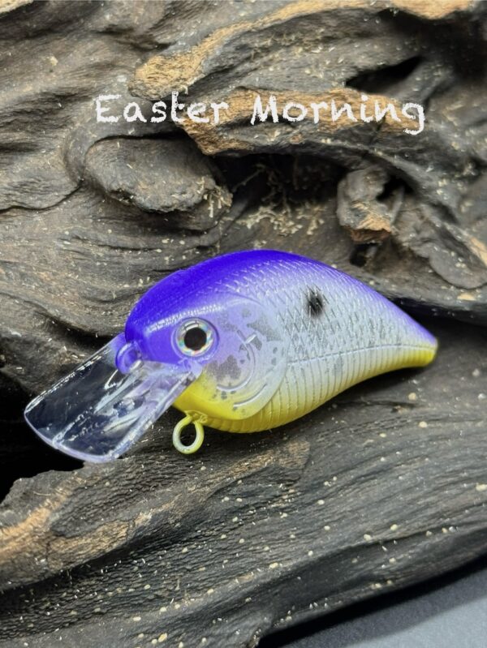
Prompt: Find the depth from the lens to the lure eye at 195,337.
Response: 18.9 cm

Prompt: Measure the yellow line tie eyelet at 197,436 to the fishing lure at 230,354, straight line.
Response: 1.9 cm

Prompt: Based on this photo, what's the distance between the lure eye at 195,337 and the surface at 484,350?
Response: 7.5 cm

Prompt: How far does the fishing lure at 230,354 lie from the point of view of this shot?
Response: 19.0 cm

